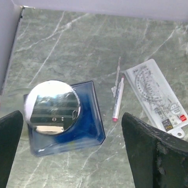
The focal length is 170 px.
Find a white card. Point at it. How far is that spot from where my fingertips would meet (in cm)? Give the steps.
Where the fingertips would meet: at (71, 114), depth ≈ 14.9 cm
White card: at (156, 98), depth ≈ 39.7 cm
Forward = object depth − fingertip depth = 39.7 − 14.9 = 24.8 cm
Right of the fingertips ≈ 18.8 cm
Down from the fingertips ≈ -1.0 cm
Straight-line distance = √(forward² + right² + down²) = √(24.8² + 18.8² + (-1.0)²) = 31.1 cm
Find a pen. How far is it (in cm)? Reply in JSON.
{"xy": [118, 99], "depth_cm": 39.8}
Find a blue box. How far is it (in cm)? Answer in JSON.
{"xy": [91, 131], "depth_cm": 13.5}
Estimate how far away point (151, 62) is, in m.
0.414
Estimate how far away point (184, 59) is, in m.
0.414
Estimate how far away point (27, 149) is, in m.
0.399
